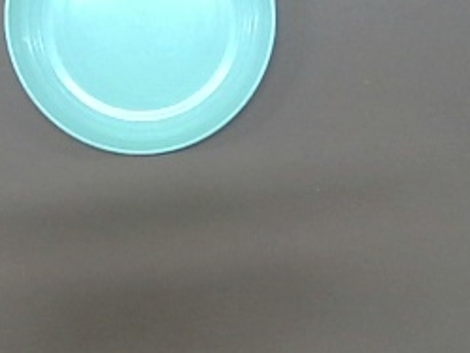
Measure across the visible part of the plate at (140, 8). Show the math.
Physical size ≈ 19.6 cm
Edge pixels: (6, 17), (274, 17)
Apparent size = 274 - 6 = 268 px
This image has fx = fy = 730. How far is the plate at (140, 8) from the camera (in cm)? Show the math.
Depth = focal length × physical size / apparent size = 730 × 19.6 / 268 = 53.4 cm
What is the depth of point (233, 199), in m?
0.578
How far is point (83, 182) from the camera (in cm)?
57.6
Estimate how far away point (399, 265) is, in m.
0.585
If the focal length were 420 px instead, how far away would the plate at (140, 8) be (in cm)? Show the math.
Depth = focal length × physical size / apparent size = 420 × 19.6 / 268 = 30.7 cm
